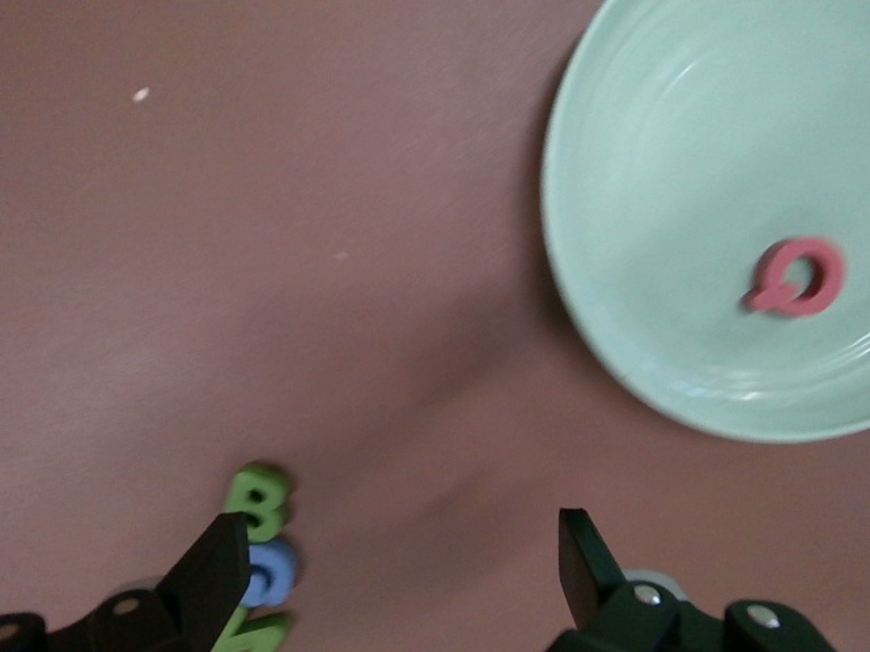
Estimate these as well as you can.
Operator: Quick one: lateral offset from the jaws to the pale green plate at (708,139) (meters)?
Robot: right by 0.118
Operator: Quick check: fingertips to the pale green plate, along the approach axis, how far (meters)? Digits only.
Robot: 0.055
Operator: up/down in my cam frame to face the pale green plate
Robot: up
